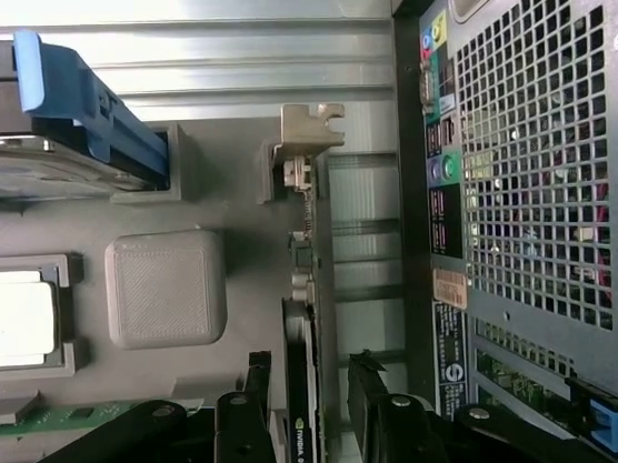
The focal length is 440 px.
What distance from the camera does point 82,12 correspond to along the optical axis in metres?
0.242

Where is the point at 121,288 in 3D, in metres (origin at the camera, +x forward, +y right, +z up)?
(0.106, -0.046, -0.014)

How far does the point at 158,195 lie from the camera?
0.671 feet

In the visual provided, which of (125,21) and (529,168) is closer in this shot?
(529,168)

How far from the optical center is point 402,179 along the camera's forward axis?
9.71 inches

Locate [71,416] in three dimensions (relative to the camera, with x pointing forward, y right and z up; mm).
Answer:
(223, -125, -98)

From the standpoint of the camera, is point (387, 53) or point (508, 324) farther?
point (387, 53)

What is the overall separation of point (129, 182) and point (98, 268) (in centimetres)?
8.3

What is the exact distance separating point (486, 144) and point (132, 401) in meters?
0.224

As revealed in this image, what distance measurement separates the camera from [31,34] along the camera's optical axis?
0.276ft

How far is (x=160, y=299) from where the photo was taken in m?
0.106

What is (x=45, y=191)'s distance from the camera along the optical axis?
0.637 feet

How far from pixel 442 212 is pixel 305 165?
94 mm

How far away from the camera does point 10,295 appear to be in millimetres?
217

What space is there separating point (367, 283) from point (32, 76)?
21.1 cm

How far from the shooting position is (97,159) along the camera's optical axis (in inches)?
4.84

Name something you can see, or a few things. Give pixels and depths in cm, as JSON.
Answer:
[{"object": "grey square block", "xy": [165, 287], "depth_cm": 10.6}, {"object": "gpu", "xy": [301, 328], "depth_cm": 18.0}]

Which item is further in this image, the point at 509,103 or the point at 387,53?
the point at 387,53
